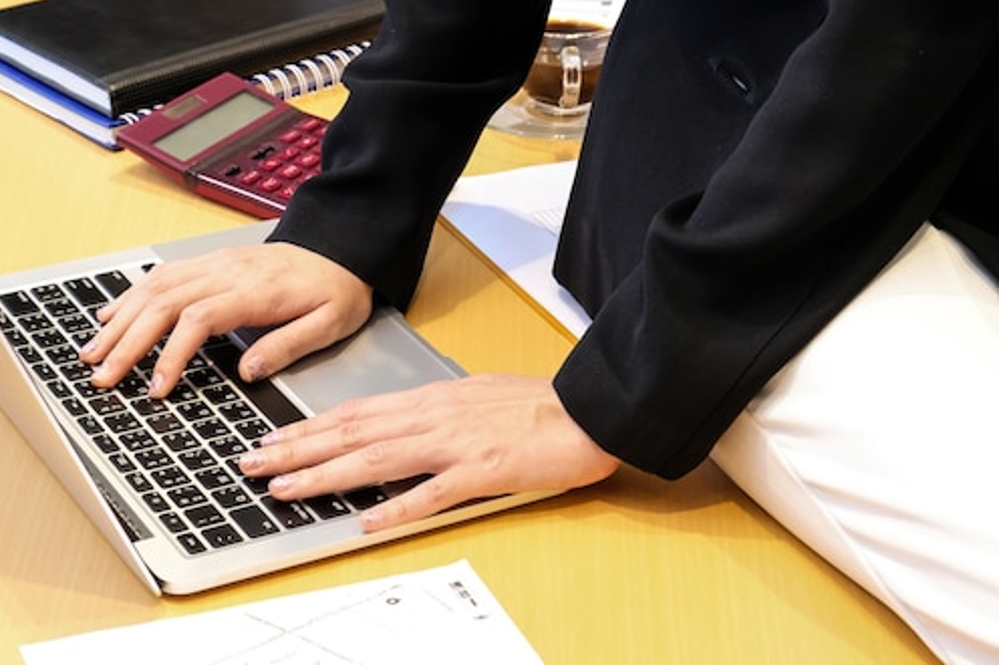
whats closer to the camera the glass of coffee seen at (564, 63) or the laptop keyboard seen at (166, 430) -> the laptop keyboard
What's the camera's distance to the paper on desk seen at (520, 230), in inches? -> about 61.1 in
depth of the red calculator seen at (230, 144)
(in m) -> about 1.593 m
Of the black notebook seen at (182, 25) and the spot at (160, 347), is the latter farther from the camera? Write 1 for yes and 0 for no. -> 0
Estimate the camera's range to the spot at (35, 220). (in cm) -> about 154.6 cm
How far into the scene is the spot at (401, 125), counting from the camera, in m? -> about 1.477 m
